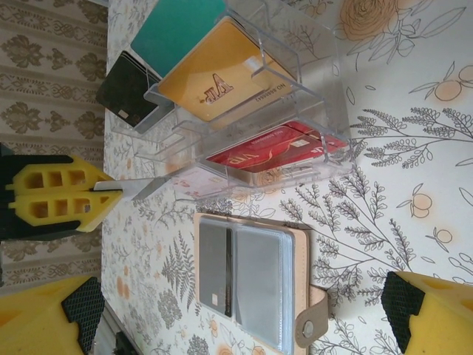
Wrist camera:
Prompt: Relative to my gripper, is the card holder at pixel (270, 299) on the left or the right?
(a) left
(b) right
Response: (b)

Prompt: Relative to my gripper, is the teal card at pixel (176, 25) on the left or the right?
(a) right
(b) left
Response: (b)

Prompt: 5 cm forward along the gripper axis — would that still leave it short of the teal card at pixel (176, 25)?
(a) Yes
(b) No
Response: (a)

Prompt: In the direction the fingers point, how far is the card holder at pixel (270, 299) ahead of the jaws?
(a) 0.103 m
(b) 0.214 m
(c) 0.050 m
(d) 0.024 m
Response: (a)

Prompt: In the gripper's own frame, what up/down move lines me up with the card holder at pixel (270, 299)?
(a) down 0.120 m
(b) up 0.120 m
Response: (a)

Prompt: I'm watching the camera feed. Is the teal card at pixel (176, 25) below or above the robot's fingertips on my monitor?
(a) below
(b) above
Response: (b)

